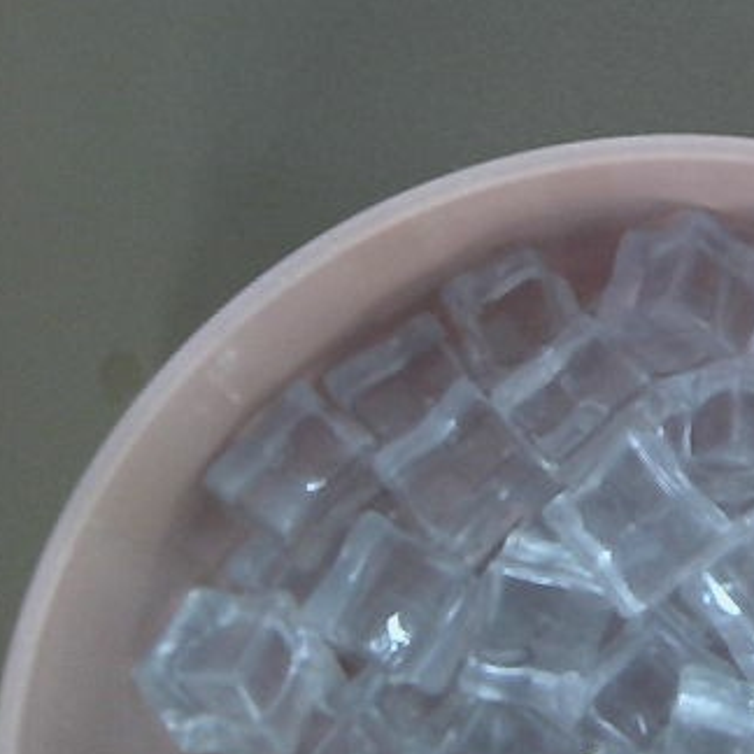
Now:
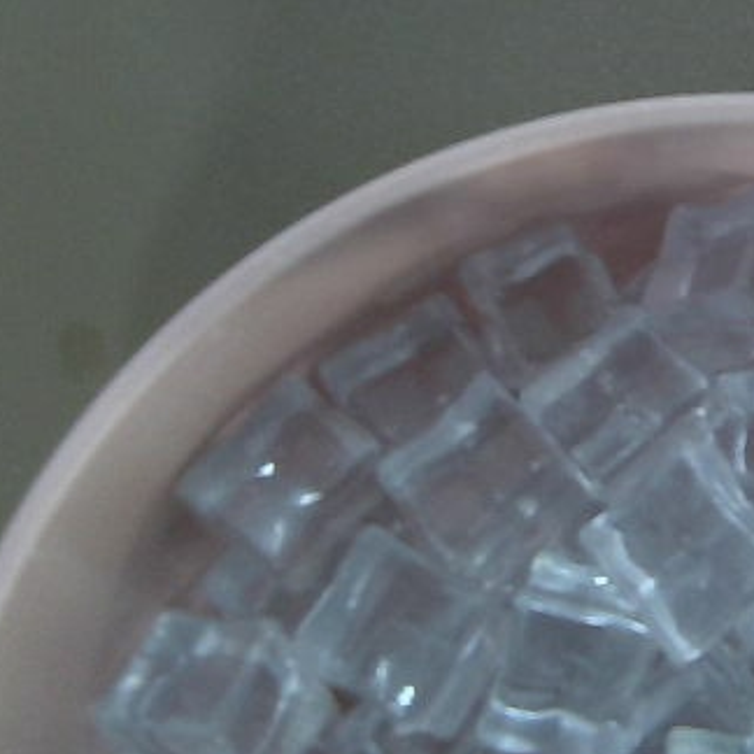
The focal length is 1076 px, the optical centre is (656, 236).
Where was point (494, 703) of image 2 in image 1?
[473, 661]
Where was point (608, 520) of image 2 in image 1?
[568, 499]
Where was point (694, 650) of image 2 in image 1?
[640, 604]
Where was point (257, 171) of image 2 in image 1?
[270, 212]
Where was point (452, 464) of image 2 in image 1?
[437, 456]
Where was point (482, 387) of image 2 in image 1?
[461, 389]
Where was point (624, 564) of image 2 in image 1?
[583, 537]
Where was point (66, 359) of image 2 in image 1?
[105, 381]
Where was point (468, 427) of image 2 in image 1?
[450, 425]
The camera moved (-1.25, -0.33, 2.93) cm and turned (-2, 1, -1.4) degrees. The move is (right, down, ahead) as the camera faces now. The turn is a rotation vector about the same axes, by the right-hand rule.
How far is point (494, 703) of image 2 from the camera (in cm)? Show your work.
Match in image 1: (473, 661)
Lens distortion: small
Without the rotation = (473, 661) rotated by (2, -1, 1.4) degrees = (446, 615)
Disparity in y = 615 - 703 = -88 px
Pixels from centre = 615 - 236 = 379 px
Depth = (focal length · move down - pixels from centre · move ahead) / disparity = (1076 · (-0.33) - 379 · 2.93) / (-88) = (-355.08 - 1110.47) / (-88) = -1465.55 / (-88) = 16.7 cm
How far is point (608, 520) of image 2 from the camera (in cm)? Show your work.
Match in image 1: (568, 499)
Lens distortion: small
Without the rotation = (568, 499) rotated by (2, -1, 1.4) degrees = (544, 457)
Disparity in x = 544 - 608 = -64 px
Pixels from centre = 544 - 656 = -112 px
Depth = (focal length · move right - pixels from centre · move ahead) / disparity = (1076 · (-1.25) - (-112) · 2.93) / (-64) = (-1345 - (-328.16)) / (-64) = -1016.84 / (-64) = 15.9 cm
